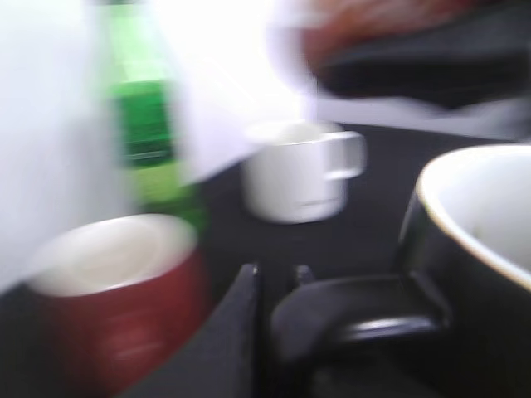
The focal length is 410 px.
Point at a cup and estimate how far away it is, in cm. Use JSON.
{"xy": [303, 161], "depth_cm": 41.1}
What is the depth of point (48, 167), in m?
0.351
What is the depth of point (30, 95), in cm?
32.9
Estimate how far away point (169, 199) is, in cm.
34.9
